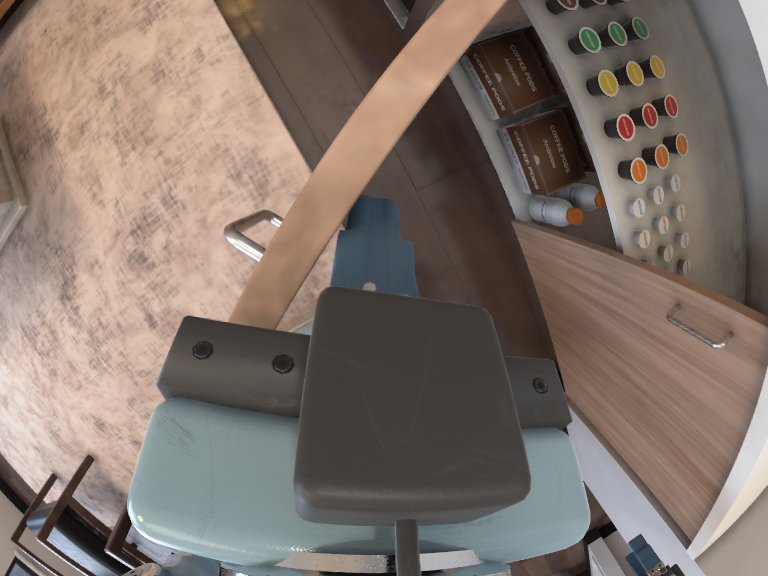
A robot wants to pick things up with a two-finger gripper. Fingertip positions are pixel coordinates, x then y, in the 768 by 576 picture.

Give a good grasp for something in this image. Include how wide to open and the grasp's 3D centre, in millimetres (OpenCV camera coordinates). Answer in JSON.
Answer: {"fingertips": [[658, 263], [665, 237]], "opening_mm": 56, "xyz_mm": [566, -76, 538]}

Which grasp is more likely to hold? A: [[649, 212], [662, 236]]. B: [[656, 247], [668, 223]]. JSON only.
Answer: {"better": "A", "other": "misses"}

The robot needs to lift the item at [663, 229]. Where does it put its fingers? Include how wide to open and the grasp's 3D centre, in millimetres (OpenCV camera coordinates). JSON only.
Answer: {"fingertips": [[654, 236], [659, 209]], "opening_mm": 55, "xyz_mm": [536, -127, 518]}

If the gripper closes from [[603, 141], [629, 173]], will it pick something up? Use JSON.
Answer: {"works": false, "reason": "slips"}

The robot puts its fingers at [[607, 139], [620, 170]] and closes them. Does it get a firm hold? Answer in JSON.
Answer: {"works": false, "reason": "finger_hits_object"}

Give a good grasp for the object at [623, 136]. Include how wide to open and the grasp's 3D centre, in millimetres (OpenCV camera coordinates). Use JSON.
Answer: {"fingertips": [[609, 109], [616, 147]], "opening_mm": 67, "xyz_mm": [388, -270, 448]}

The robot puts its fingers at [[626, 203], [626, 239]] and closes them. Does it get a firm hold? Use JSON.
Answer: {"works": false, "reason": "finger_hits_object"}

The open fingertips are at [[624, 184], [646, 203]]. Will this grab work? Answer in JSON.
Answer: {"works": false, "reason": "slips"}

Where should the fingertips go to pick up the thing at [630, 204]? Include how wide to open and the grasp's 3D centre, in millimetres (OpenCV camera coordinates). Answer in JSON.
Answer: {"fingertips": [[630, 220], [633, 191]], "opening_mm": 53, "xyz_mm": [452, -149, 500]}

